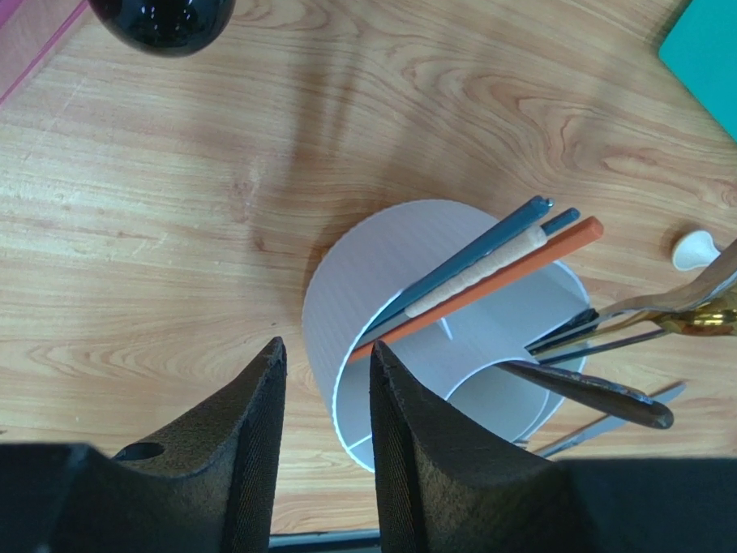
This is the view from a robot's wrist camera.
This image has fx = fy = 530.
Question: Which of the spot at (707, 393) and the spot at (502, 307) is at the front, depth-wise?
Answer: It looks like the spot at (502, 307) is nearer.

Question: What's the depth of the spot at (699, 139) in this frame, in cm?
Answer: Its depth is about 38.6 cm.

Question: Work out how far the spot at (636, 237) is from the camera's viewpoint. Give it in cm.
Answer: Close to 41.1 cm.

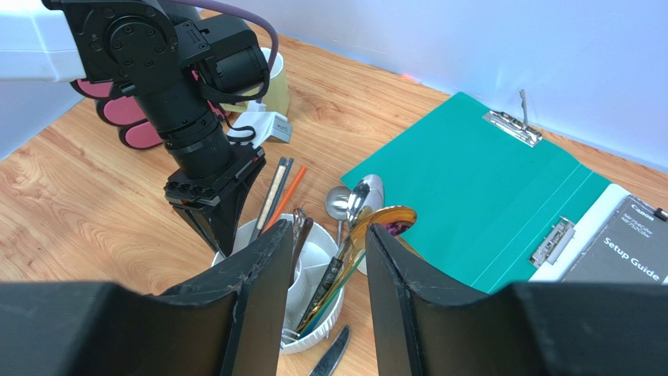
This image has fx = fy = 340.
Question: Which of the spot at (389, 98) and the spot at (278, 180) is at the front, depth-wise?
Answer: It looks like the spot at (278, 180) is nearer.

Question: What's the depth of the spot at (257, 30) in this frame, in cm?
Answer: Its depth is about 76.2 cm.

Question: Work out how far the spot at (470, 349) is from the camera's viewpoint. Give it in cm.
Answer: Close to 4.3 cm.

